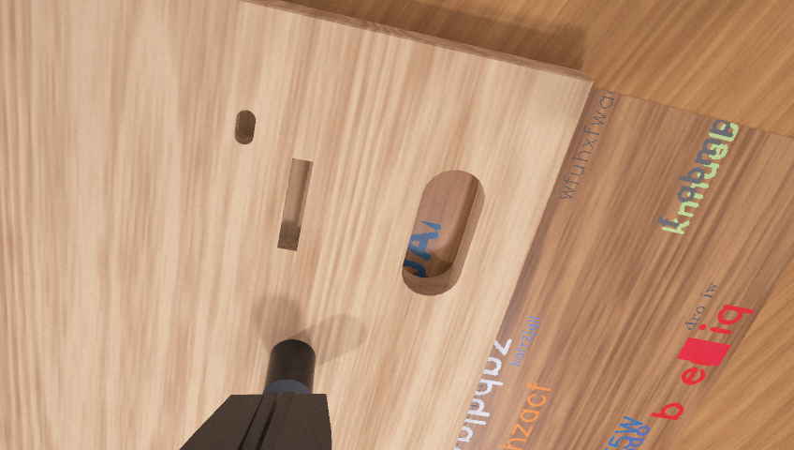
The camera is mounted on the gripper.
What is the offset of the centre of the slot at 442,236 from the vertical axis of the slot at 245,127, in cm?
about 6 cm

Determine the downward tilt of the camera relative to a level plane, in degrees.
about 62 deg

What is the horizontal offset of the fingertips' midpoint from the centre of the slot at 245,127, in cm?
about 4 cm

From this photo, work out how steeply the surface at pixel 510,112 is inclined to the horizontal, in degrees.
about 0 deg

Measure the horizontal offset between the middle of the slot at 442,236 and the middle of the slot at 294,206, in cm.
about 4 cm

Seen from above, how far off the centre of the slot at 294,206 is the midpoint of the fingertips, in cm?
about 1 cm

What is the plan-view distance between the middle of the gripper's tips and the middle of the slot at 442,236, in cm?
about 4 cm

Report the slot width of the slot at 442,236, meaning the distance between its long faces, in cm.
about 2 cm

